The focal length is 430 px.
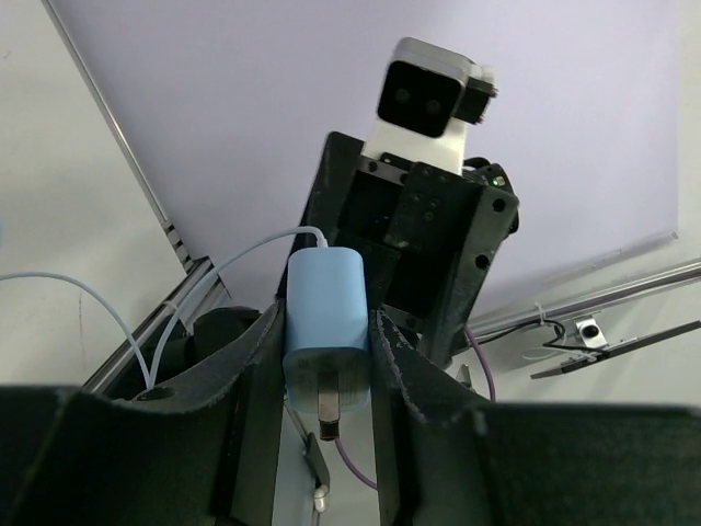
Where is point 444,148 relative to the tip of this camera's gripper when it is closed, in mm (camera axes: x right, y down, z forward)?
(57, -80, 79)

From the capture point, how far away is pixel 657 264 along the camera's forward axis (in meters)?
0.784

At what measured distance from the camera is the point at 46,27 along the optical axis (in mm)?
553

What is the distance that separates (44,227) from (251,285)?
1.286 ft

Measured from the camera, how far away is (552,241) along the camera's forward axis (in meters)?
0.766

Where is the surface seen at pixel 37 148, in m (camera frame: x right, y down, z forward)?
(-0.347, -0.131, 0.472)

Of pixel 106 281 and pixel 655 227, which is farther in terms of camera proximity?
pixel 655 227

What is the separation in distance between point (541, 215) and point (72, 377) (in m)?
0.721

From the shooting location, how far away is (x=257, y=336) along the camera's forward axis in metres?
0.114

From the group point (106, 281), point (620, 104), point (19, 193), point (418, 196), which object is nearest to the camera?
point (418, 196)

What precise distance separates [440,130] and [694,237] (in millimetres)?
784

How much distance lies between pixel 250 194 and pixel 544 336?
59.4 cm

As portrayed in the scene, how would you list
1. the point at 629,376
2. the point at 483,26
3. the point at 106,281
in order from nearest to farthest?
the point at 106,281 < the point at 483,26 < the point at 629,376

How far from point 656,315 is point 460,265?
0.818 meters

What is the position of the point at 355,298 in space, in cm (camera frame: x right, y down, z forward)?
(0.2, 1.0, 13.7)

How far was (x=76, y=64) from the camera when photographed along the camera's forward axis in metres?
0.597

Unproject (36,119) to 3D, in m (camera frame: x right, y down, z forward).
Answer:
(-0.357, -0.167, 0.484)

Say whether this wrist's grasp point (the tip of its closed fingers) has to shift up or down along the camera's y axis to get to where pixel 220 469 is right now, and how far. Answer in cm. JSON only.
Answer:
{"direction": "down", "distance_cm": 1.7}

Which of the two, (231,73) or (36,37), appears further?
(231,73)

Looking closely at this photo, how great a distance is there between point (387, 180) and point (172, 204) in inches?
24.21

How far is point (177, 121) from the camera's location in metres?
0.686

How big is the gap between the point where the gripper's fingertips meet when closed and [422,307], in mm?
84

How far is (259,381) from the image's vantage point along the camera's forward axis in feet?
0.316

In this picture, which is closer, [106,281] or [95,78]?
[106,281]

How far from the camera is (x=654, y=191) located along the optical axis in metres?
0.725

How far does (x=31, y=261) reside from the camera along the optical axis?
41.7 centimetres

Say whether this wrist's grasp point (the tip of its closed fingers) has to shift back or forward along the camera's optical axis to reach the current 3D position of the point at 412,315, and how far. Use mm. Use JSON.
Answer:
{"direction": "forward", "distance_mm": 72}
